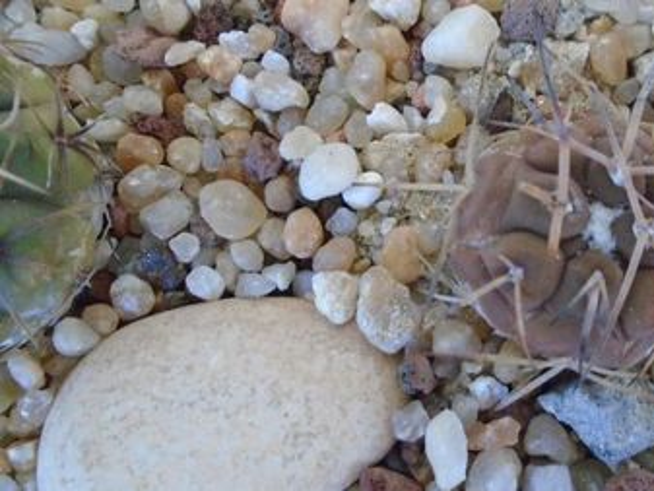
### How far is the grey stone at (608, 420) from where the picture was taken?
Roughly 31.4cm.

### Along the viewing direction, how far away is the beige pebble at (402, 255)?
It's 32.5cm away.

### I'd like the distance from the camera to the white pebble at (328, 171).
Somewhere near 33.0cm.

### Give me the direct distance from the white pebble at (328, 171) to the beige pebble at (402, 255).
Straight line: 2.2cm.

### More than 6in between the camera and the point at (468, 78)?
Yes

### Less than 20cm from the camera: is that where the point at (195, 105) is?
No

